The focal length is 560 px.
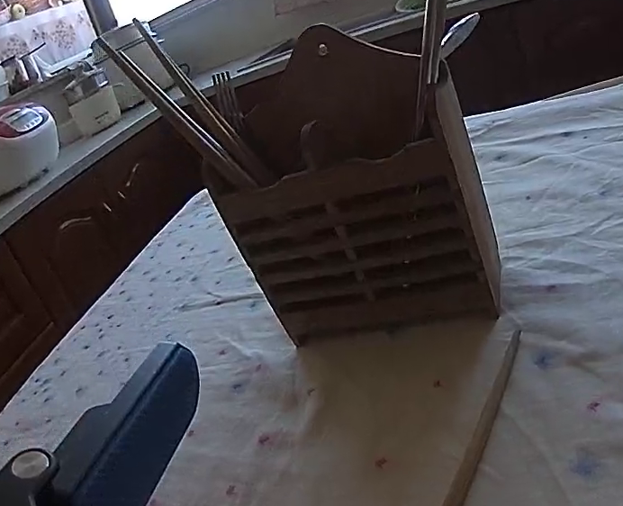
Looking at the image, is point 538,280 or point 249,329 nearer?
point 538,280

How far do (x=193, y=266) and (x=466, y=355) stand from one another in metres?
0.34

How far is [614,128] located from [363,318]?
0.31 meters

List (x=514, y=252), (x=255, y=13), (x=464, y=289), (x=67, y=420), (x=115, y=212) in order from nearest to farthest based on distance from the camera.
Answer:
1. (x=464, y=289)
2. (x=514, y=252)
3. (x=67, y=420)
4. (x=115, y=212)
5. (x=255, y=13)

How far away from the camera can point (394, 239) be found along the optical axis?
30.7 centimetres

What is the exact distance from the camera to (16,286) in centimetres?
113.4

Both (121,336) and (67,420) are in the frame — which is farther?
(121,336)

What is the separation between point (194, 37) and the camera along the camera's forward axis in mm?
2114

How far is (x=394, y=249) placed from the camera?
1.021 feet

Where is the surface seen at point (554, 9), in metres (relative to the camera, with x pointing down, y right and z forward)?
(-0.579, 0.566, 1.137)

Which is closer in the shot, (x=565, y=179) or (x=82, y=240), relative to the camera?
(x=565, y=179)

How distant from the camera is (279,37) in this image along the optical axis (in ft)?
6.49

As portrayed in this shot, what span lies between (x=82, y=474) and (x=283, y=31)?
2071mm

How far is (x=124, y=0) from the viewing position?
2.31m

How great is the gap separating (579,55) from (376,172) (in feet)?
3.80

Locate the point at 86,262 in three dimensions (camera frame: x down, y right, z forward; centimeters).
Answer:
(3.5, -57.5, 133.3)

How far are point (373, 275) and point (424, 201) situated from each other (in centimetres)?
6.1

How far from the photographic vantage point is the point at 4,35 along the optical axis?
6.028ft

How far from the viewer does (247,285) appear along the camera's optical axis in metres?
0.48

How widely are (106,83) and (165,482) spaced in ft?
5.45

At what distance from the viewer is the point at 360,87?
327mm

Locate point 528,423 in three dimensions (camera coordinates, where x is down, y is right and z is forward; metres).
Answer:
(0.083, 0.098, 0.238)

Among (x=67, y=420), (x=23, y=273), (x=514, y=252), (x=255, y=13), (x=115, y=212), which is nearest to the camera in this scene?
(x=514, y=252)
